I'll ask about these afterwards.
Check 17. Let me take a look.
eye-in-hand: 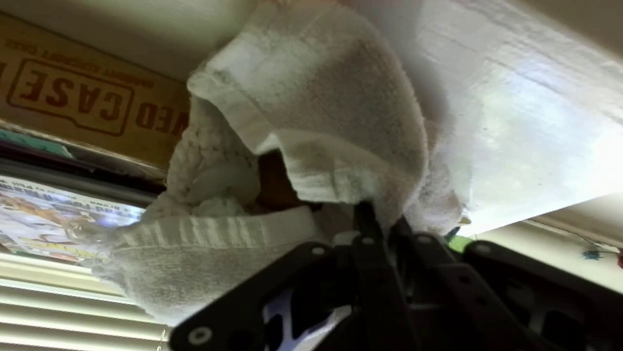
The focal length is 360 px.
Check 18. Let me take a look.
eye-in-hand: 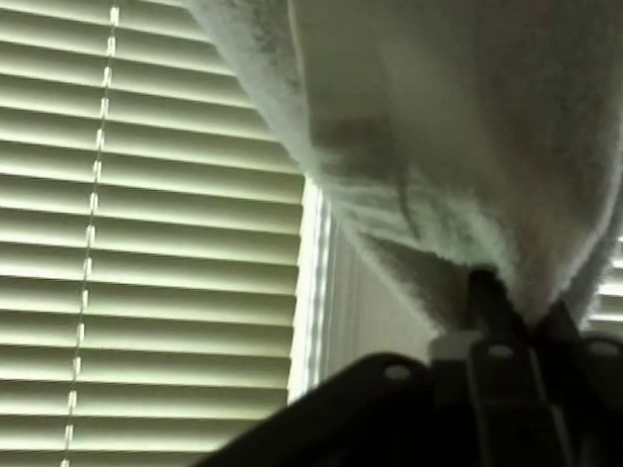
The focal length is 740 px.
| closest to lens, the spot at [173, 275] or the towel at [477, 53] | The towel at [477, 53] |
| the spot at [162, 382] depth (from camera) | 18 inches |
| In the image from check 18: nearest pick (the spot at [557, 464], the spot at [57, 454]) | The spot at [557, 464] |
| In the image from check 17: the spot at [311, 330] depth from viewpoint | 5 inches |
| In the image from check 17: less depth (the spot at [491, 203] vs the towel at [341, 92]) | The towel at [341, 92] |
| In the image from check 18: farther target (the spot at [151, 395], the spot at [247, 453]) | The spot at [151, 395] |
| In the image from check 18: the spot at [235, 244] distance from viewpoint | 19 inches |
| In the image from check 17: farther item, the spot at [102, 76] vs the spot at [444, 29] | The spot at [102, 76] |
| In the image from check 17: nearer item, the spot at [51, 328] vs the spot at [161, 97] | The spot at [161, 97] |
